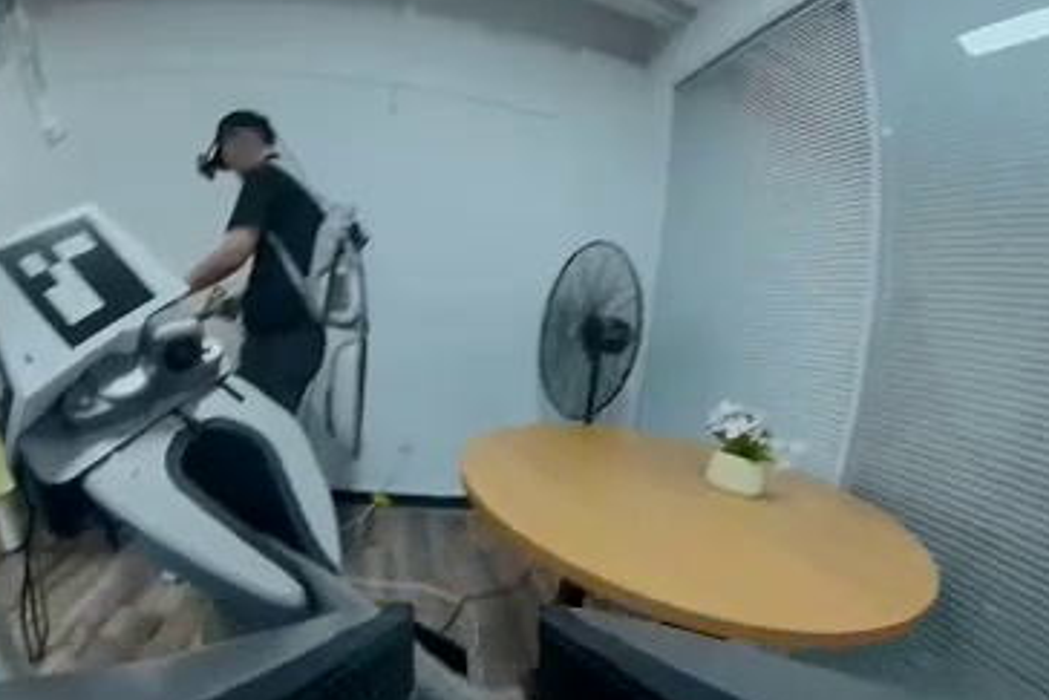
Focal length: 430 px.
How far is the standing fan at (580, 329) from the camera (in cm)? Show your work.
Actual span ~ 43.2 cm
Edges: (539, 325), (640, 336)
Span in pixels = sqrt((640 - 539)**2 + (336 - 325)**2) = 102 px
Distance = focal length * actual span / span in pixels = 430 * 43.2 / 102 = 182.1 cm
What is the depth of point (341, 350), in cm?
200.0
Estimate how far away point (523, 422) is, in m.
2.22
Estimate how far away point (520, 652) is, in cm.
128.4
